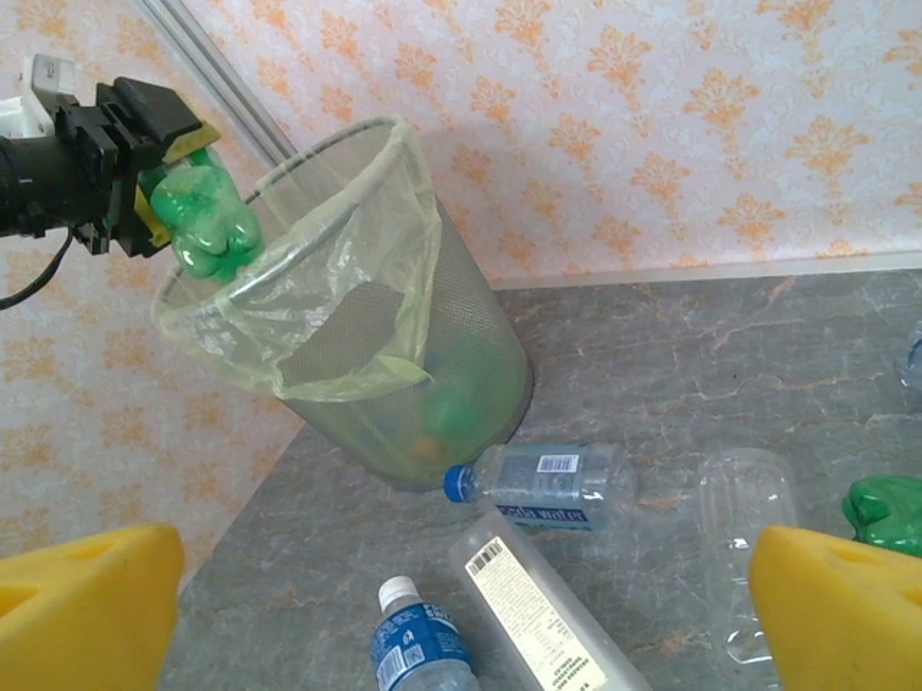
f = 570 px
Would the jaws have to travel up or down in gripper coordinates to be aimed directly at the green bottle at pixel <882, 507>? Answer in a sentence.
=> For pointing at the green bottle at pixel <882, 507>, the required vertical shift in the gripper frame is down.
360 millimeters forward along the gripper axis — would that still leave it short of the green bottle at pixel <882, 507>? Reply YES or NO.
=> NO.
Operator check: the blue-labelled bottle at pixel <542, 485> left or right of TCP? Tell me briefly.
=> Right, I think.
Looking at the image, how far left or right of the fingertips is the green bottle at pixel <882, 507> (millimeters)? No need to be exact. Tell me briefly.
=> 215 millimeters to the right or so.
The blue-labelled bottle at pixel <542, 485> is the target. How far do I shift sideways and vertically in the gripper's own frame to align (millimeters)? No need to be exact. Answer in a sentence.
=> The gripper should go 56 millimeters to the right and 211 millimeters down.
